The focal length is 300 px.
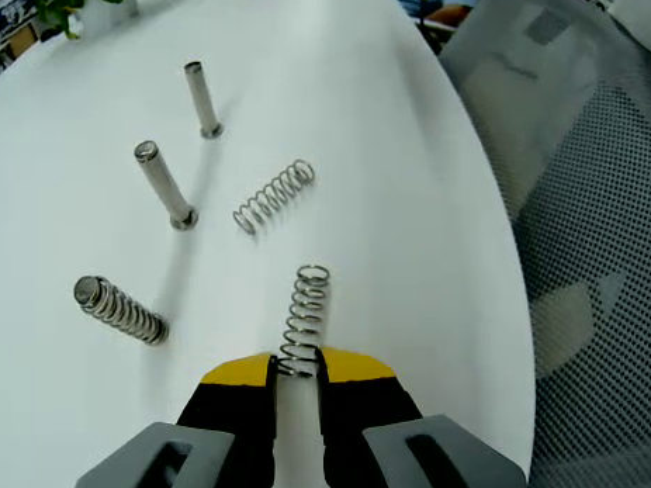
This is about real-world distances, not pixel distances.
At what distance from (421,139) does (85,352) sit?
0.263 meters

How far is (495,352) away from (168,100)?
315 mm

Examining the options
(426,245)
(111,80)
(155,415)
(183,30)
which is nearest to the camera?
(155,415)

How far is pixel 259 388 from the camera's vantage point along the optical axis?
8.3 cm

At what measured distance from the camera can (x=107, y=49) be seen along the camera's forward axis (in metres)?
0.307

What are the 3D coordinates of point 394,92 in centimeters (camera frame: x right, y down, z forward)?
(6.4, -13.1, 23.4)

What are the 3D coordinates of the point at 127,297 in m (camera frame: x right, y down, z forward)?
(-0.080, 0.024, 0.101)

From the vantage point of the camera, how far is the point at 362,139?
20.1cm

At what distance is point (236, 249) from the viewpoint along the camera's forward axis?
0.515 ft

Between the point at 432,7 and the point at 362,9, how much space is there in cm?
73.3

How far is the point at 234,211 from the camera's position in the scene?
0.553 ft

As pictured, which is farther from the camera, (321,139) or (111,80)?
(111,80)

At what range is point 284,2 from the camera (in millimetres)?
365

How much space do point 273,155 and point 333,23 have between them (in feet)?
0.864

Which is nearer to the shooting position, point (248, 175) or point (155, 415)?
point (155, 415)

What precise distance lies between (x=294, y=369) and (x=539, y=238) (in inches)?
7.66

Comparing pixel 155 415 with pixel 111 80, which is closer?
pixel 155 415

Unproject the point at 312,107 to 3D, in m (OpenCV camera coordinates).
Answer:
(-0.008, -0.107, 0.217)

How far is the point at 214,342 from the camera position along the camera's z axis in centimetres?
13.2

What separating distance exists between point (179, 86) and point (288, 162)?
0.159 metres

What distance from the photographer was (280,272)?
0.152 m

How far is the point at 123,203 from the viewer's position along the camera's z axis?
167 mm

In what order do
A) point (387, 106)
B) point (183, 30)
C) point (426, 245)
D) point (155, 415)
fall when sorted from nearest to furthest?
1. point (155, 415)
2. point (426, 245)
3. point (387, 106)
4. point (183, 30)
